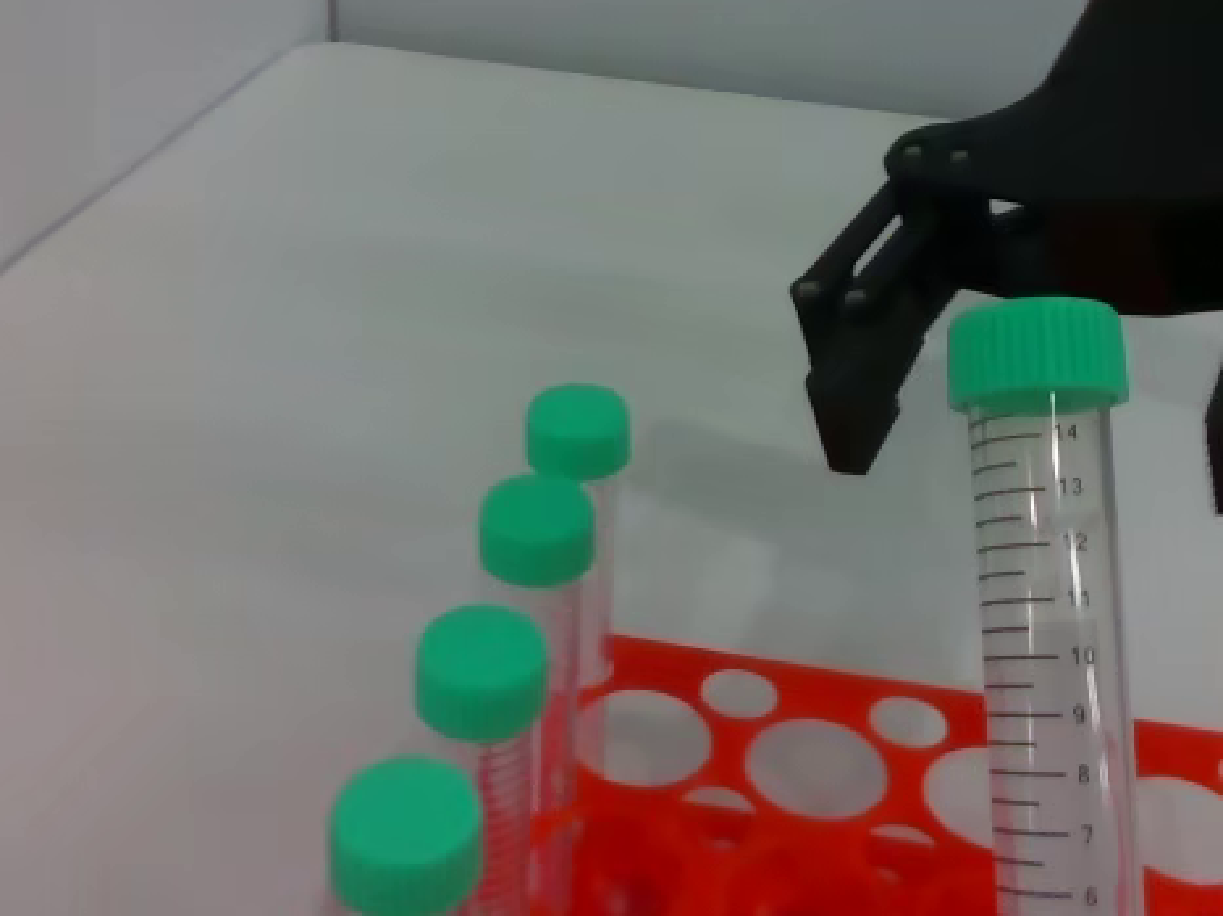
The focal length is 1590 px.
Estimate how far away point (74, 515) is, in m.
0.46
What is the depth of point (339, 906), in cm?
21.7
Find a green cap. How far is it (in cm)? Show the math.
Position in the image: (410, 814)
Endpoints: (331, 841), (481, 841)
Size in the image = 481 − 331 = 150 px
Physical size ≈ 2.0 cm
Distance = focal length × physical size / size in the image = 1590 × 2.0 / 150 = 21.2 cm
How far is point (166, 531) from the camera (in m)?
0.46
